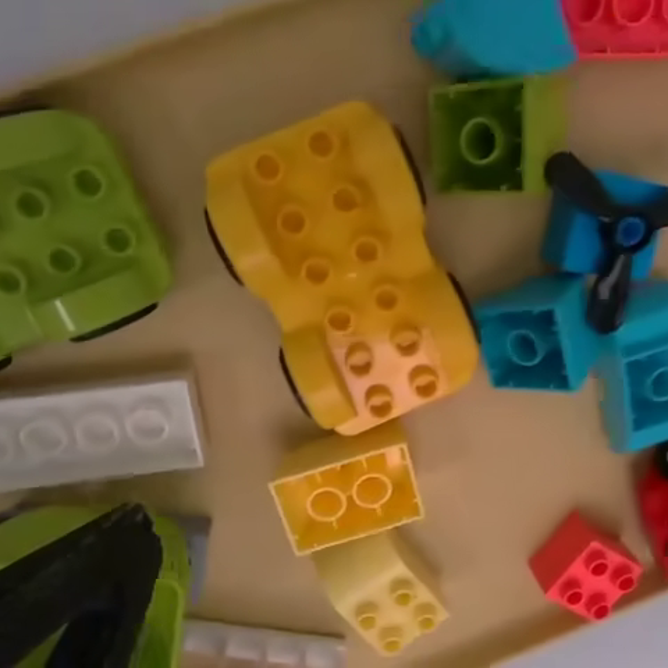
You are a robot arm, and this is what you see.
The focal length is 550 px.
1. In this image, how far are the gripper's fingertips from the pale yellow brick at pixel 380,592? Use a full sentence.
The Euclidean distance from the gripper fingertips to the pale yellow brick at pixel 380,592 is 13.0 cm.
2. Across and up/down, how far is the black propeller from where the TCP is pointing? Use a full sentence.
To line the gripper up with the black propeller, it should move 6.3 cm to the right and 2.9 cm up.
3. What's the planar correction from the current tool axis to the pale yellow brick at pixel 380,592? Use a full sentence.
Aligning the claw with the pale yellow brick at pixel 380,592 in the tool frame takes 1.3 cm to the left and 10.6 cm down.
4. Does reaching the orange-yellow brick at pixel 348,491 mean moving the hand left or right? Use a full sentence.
The orange-yellow brick at pixel 348,491 is positioned to the gripper's left.
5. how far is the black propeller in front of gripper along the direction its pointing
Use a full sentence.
Projected onto the approach axis, the distance from the fingertips to the black propeller comes to 9.8 cm.
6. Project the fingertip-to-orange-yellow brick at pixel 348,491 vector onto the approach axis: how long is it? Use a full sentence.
In the pointing direction, the distance still to close between the jaws and the orange-yellow brick at pixel 348,491 is 7.5 cm.
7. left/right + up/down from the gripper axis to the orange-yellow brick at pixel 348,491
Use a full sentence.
To center the orange-yellow brick at pixel 348,491 on the tool axis, the gripper moves 2.3 cm to the left and 5.7 cm down.
